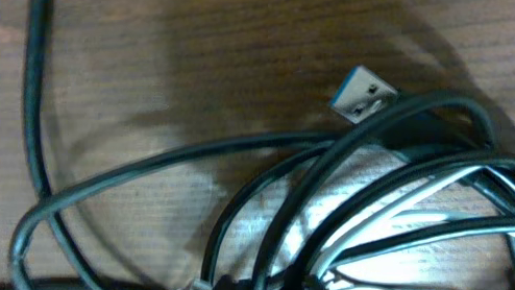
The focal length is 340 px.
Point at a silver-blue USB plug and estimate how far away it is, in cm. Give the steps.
Pixel: (364, 94)
Endpoints: (348, 120), (378, 77)
Apparent span = √((378 - 348)² + (120 - 77)²) = 52 px
Actual span ≈ 1.4 cm
Depth = focal length × actual span / apparent span = 340 × 1.4 / 52 = 9.2 cm
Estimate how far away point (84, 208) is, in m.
0.121
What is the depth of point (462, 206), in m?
0.106
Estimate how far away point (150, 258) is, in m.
0.128
